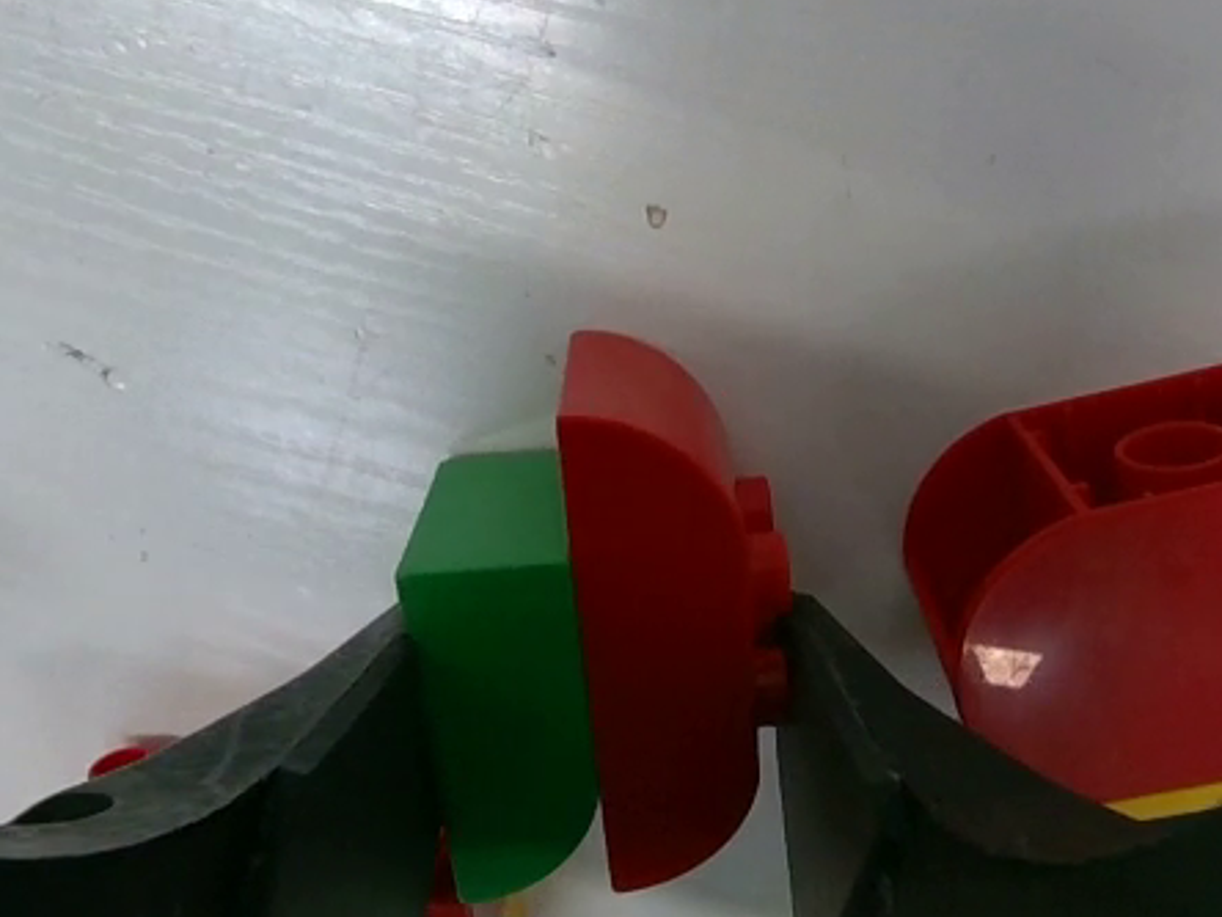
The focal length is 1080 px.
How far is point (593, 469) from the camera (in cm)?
11.3
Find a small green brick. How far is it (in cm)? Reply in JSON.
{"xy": [483, 579], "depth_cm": 11.6}
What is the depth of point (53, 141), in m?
0.130
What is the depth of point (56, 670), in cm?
16.1
